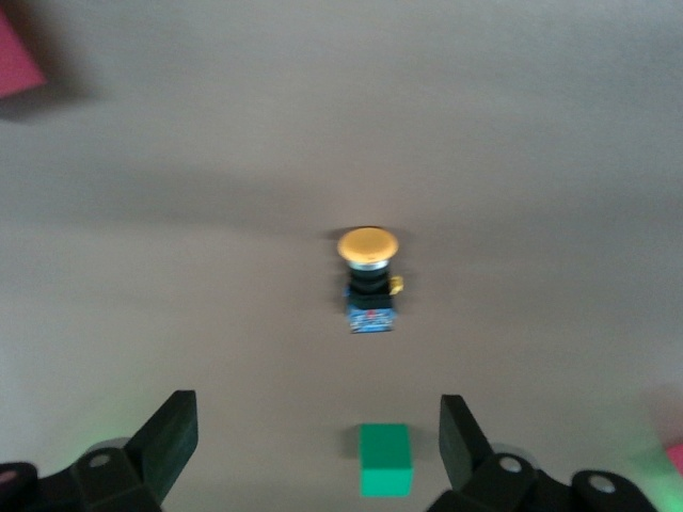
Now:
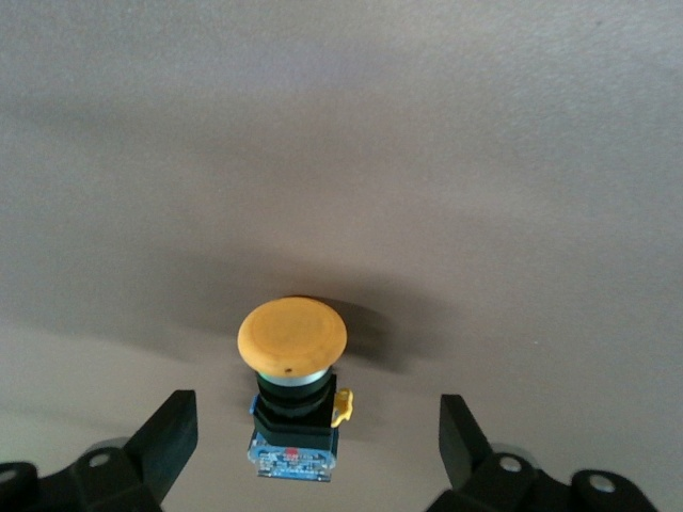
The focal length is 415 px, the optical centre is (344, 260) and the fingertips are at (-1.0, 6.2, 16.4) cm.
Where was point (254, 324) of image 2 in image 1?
[347, 240]
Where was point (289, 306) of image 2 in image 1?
[366, 231]
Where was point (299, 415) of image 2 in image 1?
[373, 289]
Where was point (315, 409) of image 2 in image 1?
[382, 284]
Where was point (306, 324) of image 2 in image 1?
[375, 239]
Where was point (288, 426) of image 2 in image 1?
[368, 296]
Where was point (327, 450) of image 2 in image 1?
[390, 308]
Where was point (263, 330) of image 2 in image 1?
[352, 243]
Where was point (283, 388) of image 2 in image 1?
[364, 272]
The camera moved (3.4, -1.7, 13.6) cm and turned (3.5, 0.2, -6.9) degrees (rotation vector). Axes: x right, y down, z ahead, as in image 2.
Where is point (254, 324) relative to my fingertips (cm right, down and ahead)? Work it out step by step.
Same point in image 1: (347, 240)
Lens distortion: small
With the camera's turn undone = (347, 240) rotated by (-3.5, -0.2, 6.9) degrees = (346, 266)
Disparity in x = 346 - 254 = 92 px
Pixels from centre = 346 - 344 = 2 px
Depth = (focal length * move right - pixels from centre * move ahead) / disparity = (415 * 3.4 - 2 * 13.6) / 92 = (1411 - 27.2) / 92 = 1383.8 / 92 = 15.0 cm
Right of the camera = (x - centre x) * depth / focal length = (254 - 344) * 15.0 / 415 = -3.3 cm
Down from the camera = (y - centre y) * depth / focal length = (324 - 260) * 15.0 / 415 = 2.3 cm
From the fingertips = (right, down, depth) - fingertips = (-3.3, 2.3, 15.0) - (-1.0, 6.2, 16.4) = (-2.3, -3.9, -1.4) cm
Would closing now pinch that exact spot? no
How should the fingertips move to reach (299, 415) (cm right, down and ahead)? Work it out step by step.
Same point in image 1: (373, 289)
Lens distortion: small
With the camera's turn undone = (373, 289) rotated by (-3.5, -0.2, 6.9) degrees = (366, 318)
Disparity in y = 318 - 415 = -97 px
Pixels from centre = 318 - 260 = 58 px
Depth = (focal length * move down - pixels from centre * move ahead) / disparity = (415 * (-1.7) - 58 * 13.6) / (-97) = (-705.5 - 788.8) / (-97) = -1494.3 / (-97) = 15.4 cm
Right of the camera = (x - centre x) * depth / focal length = (299 - 344) * 15.4 / 415 = -1.7 cm
Down from the camera = (y - centre y) * depth / focal length = (415 - 260) * 15.4 / 415 = 5.8 cm
From the fingertips = (right, down, depth) - fingertips = (-1.7, 5.8, 15.4) - (-1.0, 6.2, 16.4) = (-0.7, -0.4, -1.0) cm
Would closing now pinch that exact spot? yes
